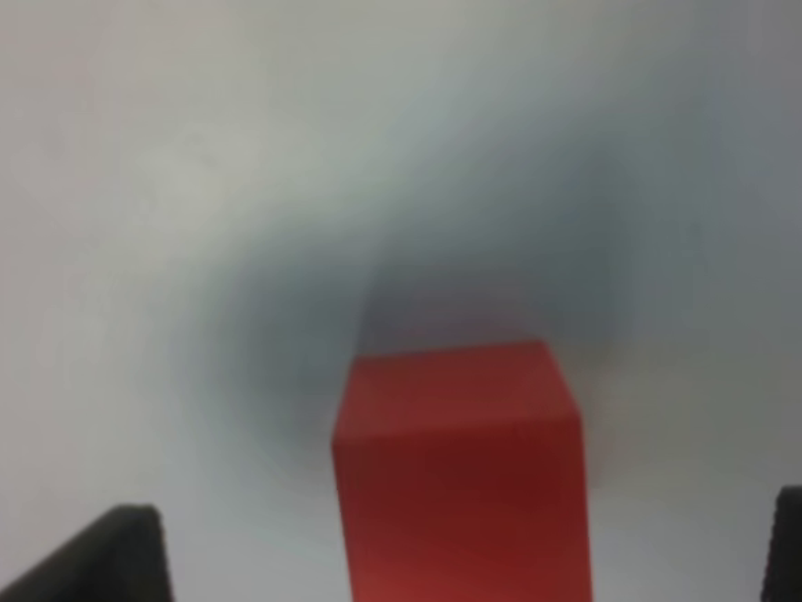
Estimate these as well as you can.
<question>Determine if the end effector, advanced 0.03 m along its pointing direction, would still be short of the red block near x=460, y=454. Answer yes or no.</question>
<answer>no</answer>
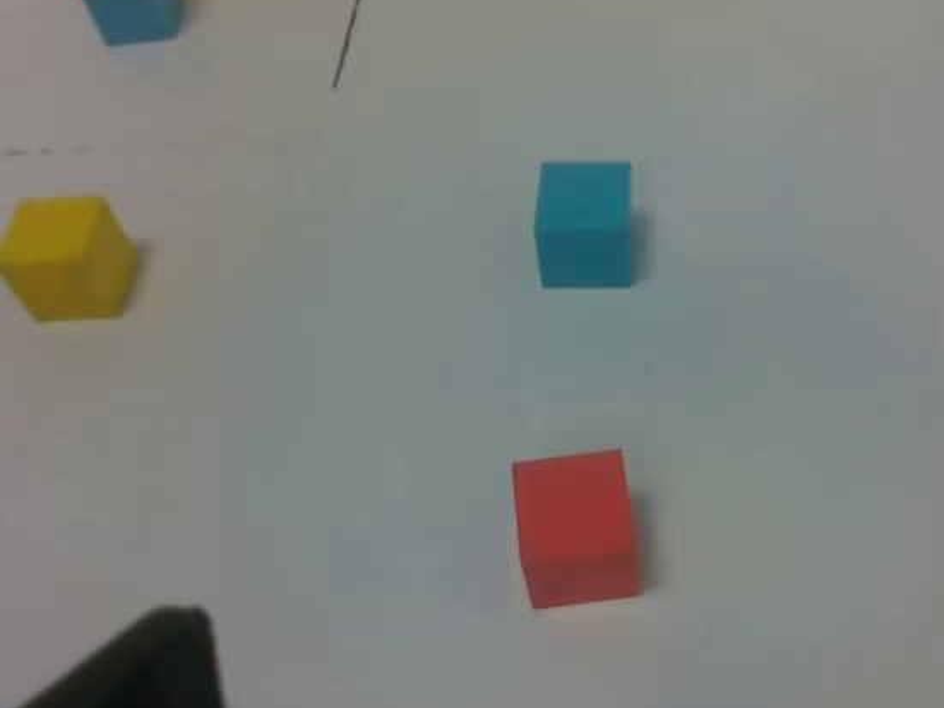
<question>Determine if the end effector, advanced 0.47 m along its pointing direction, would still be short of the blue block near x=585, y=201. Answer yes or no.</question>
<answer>no</answer>
